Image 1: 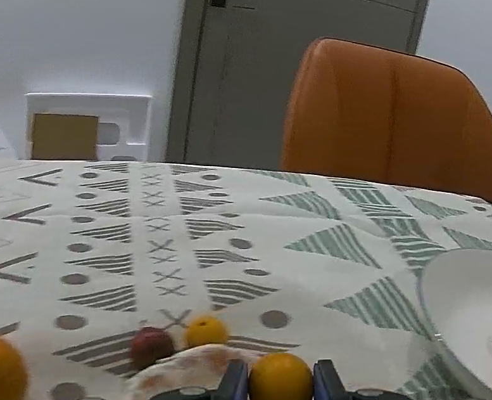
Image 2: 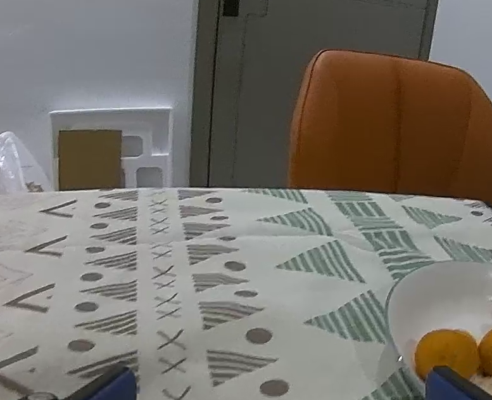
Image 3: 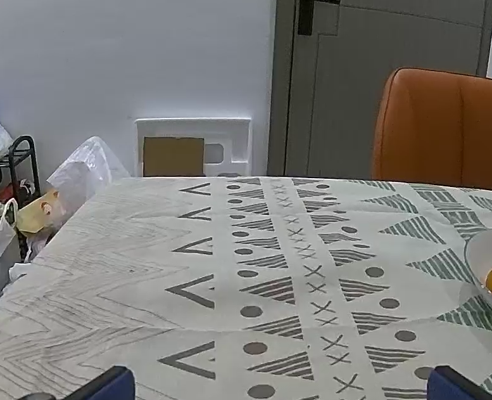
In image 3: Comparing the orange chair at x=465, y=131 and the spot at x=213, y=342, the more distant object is the orange chair at x=465, y=131.
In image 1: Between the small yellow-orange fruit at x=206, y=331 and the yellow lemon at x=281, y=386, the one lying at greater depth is the small yellow-orange fruit.
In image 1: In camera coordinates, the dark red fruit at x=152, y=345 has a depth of 234 millimetres.
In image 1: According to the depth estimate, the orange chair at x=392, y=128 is 848 millimetres from the camera.
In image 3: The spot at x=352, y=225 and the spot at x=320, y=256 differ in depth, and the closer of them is the spot at x=320, y=256.
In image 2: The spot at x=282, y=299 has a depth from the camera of 373 millimetres.
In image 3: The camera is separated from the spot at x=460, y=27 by 1737 millimetres.
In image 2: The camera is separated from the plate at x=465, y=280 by 367 millimetres.
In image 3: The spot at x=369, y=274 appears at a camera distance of 454 millimetres.
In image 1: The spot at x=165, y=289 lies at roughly 300 millimetres from the camera.
